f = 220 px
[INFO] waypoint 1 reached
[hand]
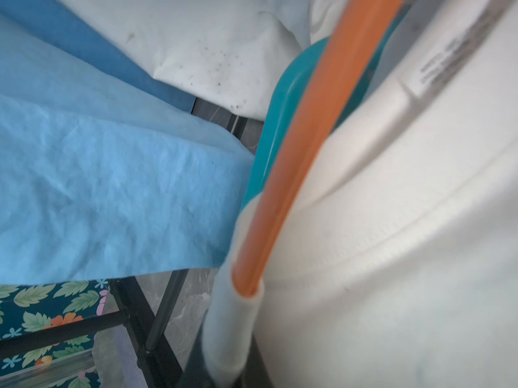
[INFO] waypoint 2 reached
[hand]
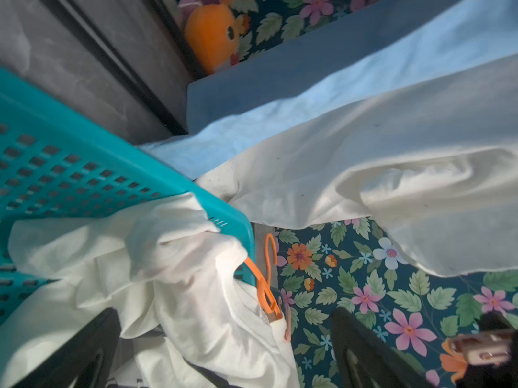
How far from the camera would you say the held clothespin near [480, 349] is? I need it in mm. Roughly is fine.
Approx. 275 mm
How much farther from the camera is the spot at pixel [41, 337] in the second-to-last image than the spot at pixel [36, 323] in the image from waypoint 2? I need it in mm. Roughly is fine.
137 mm
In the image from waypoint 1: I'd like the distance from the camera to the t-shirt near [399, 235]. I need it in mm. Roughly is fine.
Approx. 86 mm
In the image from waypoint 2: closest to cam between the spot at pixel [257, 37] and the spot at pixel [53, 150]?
The spot at pixel [53, 150]
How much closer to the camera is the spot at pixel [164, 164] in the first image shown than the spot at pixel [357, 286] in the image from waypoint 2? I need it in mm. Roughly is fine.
547 mm
